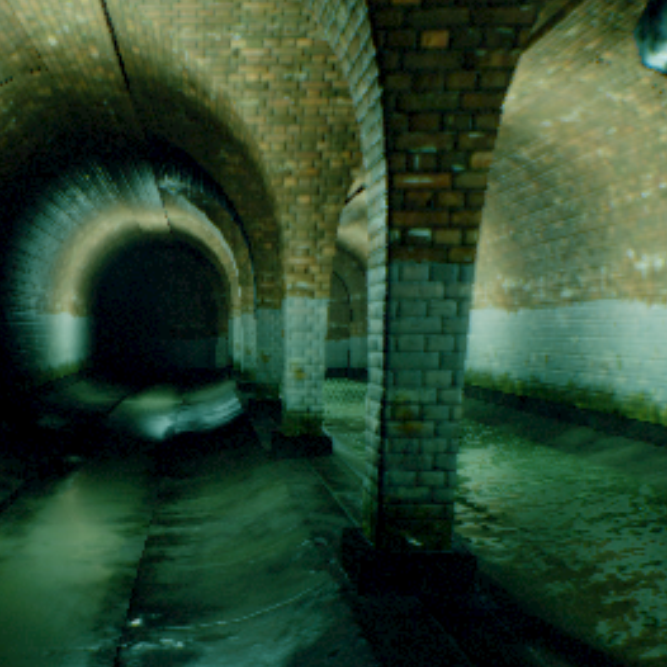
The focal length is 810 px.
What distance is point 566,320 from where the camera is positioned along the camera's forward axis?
575 inches

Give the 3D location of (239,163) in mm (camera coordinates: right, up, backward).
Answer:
(-1564, 2593, -13365)

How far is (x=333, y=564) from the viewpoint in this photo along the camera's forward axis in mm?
5071

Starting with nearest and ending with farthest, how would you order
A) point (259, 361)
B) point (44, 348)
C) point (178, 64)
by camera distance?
point (178, 64) → point (259, 361) → point (44, 348)

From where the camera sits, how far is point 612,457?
1157 cm

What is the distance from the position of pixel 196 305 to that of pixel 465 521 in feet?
73.2

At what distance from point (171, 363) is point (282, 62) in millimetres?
21588

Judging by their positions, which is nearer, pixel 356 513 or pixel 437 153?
pixel 437 153

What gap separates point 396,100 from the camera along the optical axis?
450cm

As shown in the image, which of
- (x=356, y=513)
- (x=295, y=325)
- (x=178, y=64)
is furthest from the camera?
(x=295, y=325)

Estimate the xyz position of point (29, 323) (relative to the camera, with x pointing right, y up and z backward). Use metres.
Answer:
(-6.30, 0.24, -16.23)

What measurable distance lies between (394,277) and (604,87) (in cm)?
723

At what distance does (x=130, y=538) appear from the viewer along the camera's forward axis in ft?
23.6

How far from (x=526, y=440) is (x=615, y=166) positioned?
419 cm

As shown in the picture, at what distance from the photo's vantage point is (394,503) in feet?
15.1

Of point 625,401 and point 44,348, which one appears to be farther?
point 44,348

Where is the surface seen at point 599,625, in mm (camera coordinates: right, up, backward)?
(1601, -1819, -5207)

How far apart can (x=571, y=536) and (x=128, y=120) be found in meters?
7.68

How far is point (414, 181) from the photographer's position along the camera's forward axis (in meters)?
4.57

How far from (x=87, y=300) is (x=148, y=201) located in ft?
24.8

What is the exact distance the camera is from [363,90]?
15.8 ft

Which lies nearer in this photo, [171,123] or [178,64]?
[178,64]

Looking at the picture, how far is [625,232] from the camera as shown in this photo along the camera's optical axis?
12739 millimetres
